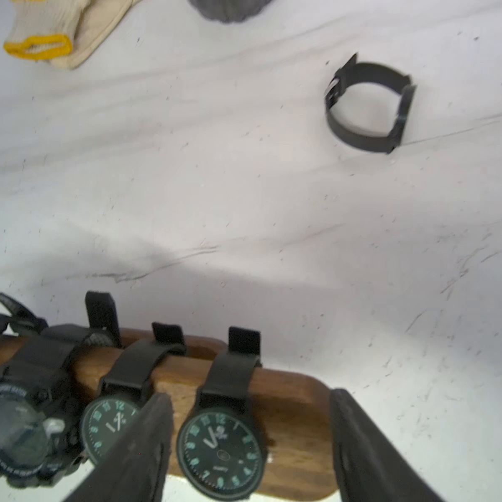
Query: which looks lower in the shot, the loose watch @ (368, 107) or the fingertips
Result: The fingertips are lower in the shot.
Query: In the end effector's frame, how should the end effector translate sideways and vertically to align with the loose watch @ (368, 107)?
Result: Go 10 centimetres right and 8 centimetres up.
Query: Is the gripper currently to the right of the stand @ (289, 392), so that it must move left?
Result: No
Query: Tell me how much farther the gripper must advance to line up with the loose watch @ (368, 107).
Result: Looks like 20 centimetres.
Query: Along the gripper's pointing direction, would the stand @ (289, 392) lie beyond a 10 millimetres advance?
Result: Yes
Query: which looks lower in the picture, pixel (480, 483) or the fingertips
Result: In the picture, pixel (480, 483) appears lower than the fingertips.
